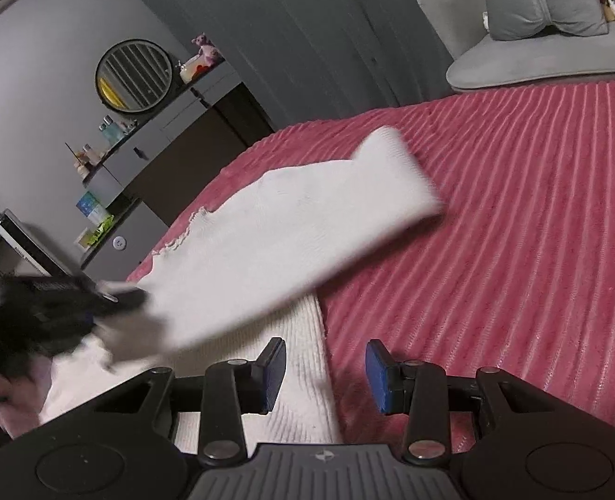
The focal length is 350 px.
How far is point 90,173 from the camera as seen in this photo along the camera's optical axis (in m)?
1.27

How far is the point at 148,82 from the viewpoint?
5.085 ft

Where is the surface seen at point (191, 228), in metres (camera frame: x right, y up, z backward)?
(-0.160, 0.030, -0.468)

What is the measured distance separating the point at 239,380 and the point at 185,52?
2.00 metres

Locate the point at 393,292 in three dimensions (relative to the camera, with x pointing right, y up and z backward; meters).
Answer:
(0.050, -0.025, -0.203)

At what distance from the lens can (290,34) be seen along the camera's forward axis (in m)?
1.14

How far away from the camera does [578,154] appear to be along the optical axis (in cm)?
17.8

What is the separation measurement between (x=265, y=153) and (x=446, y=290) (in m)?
0.46

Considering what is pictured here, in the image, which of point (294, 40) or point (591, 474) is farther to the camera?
point (294, 40)

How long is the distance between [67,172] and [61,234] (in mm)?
296

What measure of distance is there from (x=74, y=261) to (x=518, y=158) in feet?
5.92

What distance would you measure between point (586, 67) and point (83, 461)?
0.65 metres

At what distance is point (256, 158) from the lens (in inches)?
22.79

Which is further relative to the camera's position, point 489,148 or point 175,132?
point 175,132

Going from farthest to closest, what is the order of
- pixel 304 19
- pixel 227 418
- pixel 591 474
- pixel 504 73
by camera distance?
pixel 304 19
pixel 504 73
pixel 227 418
pixel 591 474

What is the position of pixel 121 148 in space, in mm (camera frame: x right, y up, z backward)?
(-764, 422, -1257)

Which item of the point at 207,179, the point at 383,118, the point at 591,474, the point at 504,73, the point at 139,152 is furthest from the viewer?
the point at 207,179

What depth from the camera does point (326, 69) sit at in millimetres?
1190

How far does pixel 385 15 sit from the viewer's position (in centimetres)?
88.1

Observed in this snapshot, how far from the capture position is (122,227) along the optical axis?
1.29 m

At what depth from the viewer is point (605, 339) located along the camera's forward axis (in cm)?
10.6

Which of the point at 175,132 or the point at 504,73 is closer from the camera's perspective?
the point at 504,73

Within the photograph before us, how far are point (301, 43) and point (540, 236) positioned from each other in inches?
49.34
